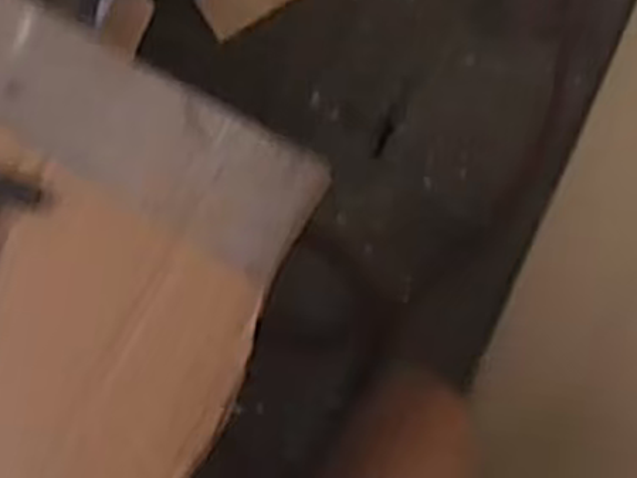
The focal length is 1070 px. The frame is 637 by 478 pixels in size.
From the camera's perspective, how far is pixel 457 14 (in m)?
1.393

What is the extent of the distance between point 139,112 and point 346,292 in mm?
821

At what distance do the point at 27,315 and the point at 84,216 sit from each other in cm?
6.6

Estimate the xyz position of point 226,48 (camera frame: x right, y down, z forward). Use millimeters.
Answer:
(-120, -246, 1374)

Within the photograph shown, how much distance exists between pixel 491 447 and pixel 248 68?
1.801 ft

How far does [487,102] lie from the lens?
1395 mm

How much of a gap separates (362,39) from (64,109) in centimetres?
83.0

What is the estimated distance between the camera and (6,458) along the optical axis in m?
0.606

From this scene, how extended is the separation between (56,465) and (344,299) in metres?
0.825

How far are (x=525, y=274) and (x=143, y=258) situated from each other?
81.7 centimetres

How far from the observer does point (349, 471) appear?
0.931 metres

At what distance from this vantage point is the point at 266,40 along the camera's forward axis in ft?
4.539

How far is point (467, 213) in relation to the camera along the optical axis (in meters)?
1.399

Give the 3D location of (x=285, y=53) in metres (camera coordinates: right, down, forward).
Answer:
(-0.043, -0.242, 1.387)

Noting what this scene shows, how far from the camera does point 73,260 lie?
23.82 inches

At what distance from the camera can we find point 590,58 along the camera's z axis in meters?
1.380

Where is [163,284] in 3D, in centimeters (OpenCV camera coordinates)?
(-8.9, 2.6, 60.8)

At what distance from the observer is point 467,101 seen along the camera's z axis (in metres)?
1.397
